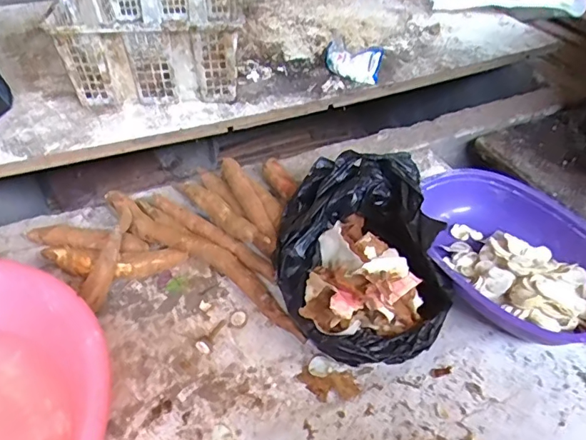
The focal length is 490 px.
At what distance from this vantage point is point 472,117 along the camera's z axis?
36.19 inches

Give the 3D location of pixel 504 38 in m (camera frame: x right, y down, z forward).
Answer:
(0.500, -0.428, 1.149)

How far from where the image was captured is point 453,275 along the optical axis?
586mm

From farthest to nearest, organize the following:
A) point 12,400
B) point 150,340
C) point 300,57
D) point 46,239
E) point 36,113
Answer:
point 300,57 > point 36,113 > point 46,239 > point 150,340 > point 12,400

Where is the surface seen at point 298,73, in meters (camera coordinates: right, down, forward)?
(0.012, -0.313, 1.043)

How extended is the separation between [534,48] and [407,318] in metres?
0.837

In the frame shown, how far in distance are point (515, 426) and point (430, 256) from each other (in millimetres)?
208

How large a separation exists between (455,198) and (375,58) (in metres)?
0.380

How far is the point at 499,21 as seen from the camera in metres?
1.225

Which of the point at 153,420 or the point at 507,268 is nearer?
the point at 153,420

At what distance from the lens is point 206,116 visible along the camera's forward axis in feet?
3.011

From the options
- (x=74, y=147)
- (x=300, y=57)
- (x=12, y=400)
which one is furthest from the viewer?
(x=300, y=57)

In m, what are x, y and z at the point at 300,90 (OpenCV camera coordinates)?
(0.014, -0.261, 0.981)

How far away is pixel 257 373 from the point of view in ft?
1.895

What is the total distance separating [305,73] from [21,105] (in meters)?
0.567

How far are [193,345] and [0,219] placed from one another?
753 mm

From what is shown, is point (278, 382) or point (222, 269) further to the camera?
point (222, 269)

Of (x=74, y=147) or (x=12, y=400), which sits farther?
(x=74, y=147)

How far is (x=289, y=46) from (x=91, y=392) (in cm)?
91.1

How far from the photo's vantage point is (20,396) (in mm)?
538

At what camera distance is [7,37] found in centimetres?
116.4

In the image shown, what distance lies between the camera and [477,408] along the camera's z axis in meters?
0.539

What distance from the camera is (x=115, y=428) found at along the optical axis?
53.3 centimetres
